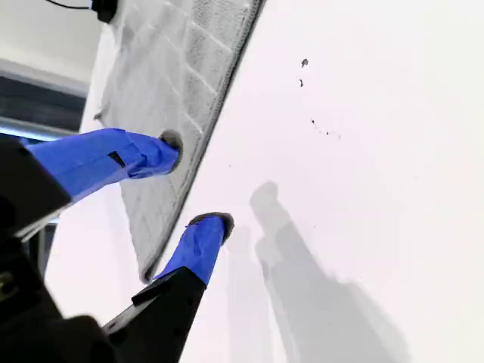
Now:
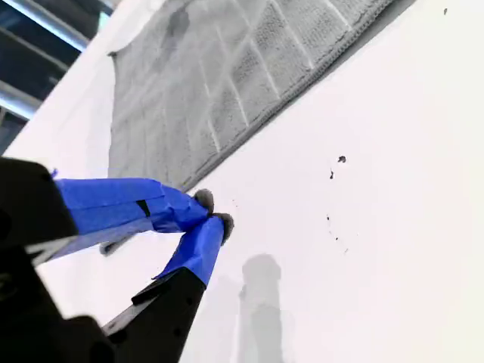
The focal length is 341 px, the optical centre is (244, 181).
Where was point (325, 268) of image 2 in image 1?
[328, 167]
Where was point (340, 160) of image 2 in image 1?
[303, 65]
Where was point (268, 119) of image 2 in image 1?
[231, 77]
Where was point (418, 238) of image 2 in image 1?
[402, 81]
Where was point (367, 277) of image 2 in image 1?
[370, 149]
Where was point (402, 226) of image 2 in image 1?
[383, 81]
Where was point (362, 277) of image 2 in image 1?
[365, 152]
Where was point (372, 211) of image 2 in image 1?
[350, 88]
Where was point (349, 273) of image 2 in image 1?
[351, 157]
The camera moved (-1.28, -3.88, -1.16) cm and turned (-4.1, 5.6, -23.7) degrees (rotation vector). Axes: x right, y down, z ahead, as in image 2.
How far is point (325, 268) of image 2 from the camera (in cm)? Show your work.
Match in image 1: (328, 167)
Lens distortion: small
Corrected for the turn = (328, 167) rotated by (4.1, -5.6, 23.7) degrees = (298, 171)
Shift in y = 171 - 268 = -97 px
Pixels from centre = 171 - 181 = -10 px
Depth = (focal length * move down - pixels from centre * move ahead) / shift = (341 * (-3.88) - (-10) * (-1.16)) / (-97) = (-1323.08 - 11.6) / (-97) = -1334.68 / (-97) = 13.8 cm
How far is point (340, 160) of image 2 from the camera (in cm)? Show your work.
Match in image 1: (303, 65)
Lens distortion: small
Corrected for the turn = (303, 65) rotated by (4.1, -5.6, 23.7) degrees = (318, 67)
Shift in y = 67 - 160 = -93 px
Pixels from centre = 67 - 181 = -114 px
Depth = (focal length * move down - pixels from centre * move ahead) / shift = (341 * (-3.88) - (-114) * (-1.16)) / (-93) = (-1323.08 - 132.24) / (-93) = -1455.32 / (-93) = 15.6 cm
